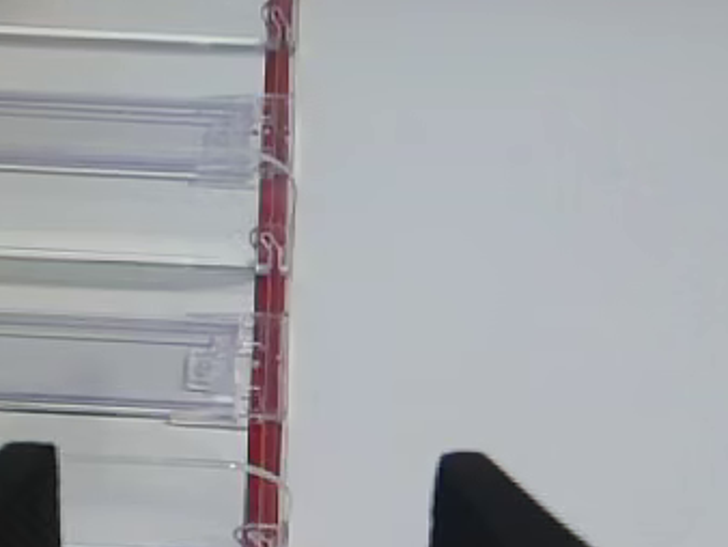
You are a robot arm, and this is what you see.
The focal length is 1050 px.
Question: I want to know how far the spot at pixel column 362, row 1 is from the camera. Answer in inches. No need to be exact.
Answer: 18 inches.

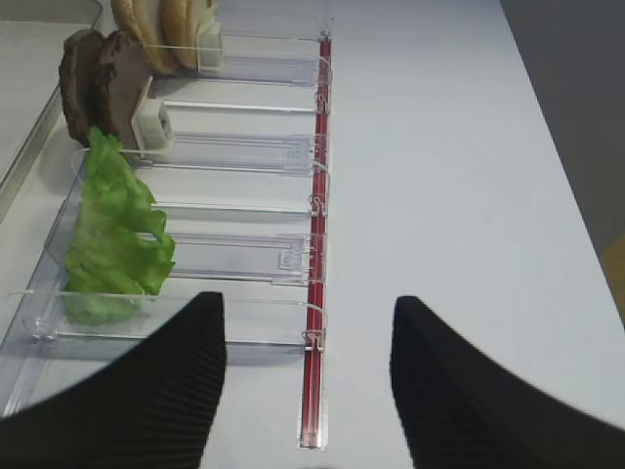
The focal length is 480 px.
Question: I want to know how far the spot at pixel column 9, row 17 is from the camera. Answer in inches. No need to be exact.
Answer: 20 inches.

